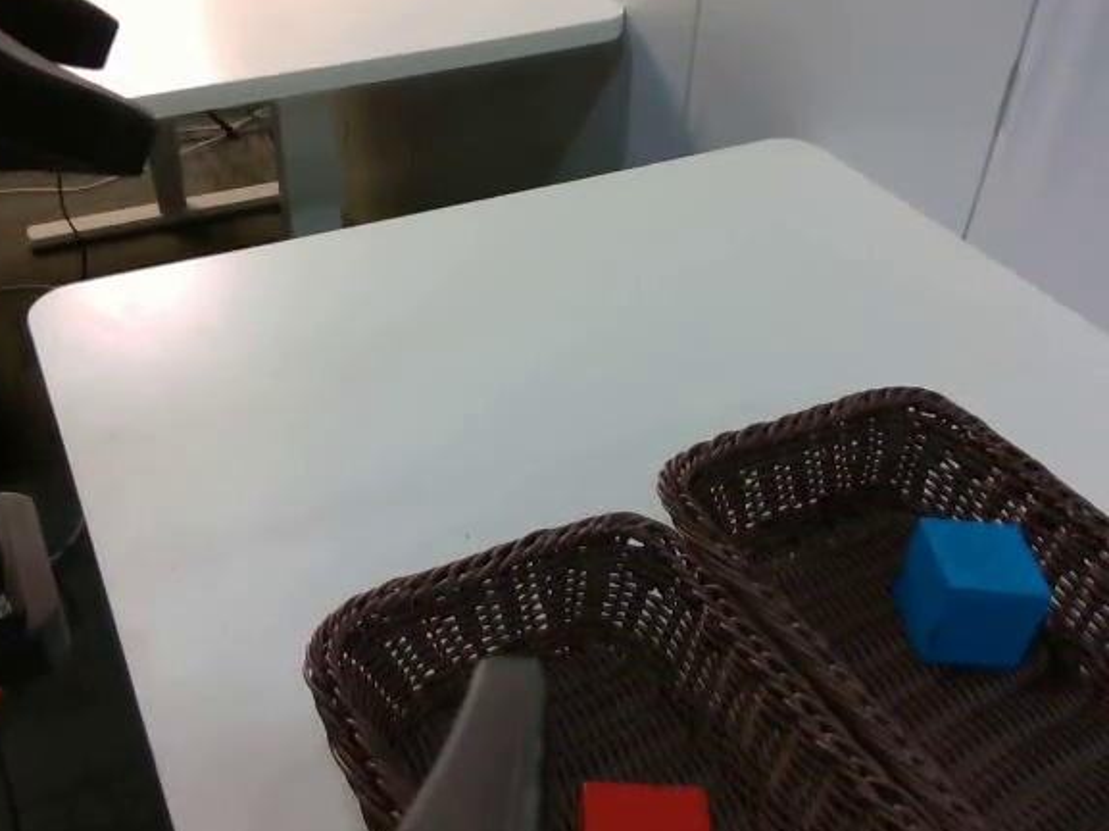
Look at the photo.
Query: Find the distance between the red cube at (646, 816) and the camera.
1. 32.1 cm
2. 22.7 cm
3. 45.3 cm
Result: 3
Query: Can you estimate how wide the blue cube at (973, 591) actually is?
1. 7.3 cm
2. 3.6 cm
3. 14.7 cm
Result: 1
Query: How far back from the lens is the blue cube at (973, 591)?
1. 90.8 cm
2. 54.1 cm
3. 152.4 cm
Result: 2
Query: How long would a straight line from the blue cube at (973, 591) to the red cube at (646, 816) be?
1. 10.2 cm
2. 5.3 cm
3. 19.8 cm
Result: 3
